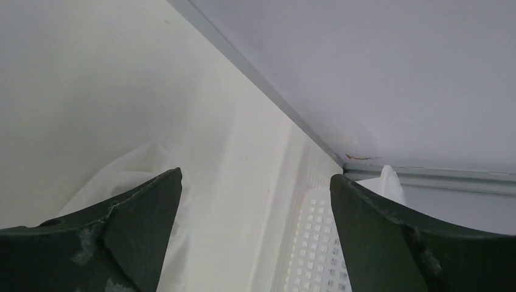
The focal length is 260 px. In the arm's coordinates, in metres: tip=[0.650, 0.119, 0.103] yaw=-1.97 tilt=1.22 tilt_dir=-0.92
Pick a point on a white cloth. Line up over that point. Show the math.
White cloth: pixel (145, 162)
Going straight down, the gripper lands at: (174, 173)
Error right in the image ≈ -0.025 m
Error up in the image ≈ 0.008 m
Image right, in the arm's axes = (cos(yaw), sin(yaw)) = (cos(-1.97), sin(-1.97)) = (-0.389, -0.921)
Image up, in the arm's axes = (-sin(yaw), cos(yaw)) = (0.921, -0.389)
Move = error right * image right + error up * image up = -0.025 * (-0.389, -0.921) + 0.008 * (0.921, -0.389) = (0.017, 0.020) m
New position = tip + move = (0.650, 0.119) + (0.017, 0.020) = (0.667, 0.139) m
Length of the move = sqrt(0.017^2 + 0.020^2) = 0.026 m
Lined up already (within 0.02 m)? 0.026 >= 0.02, so no
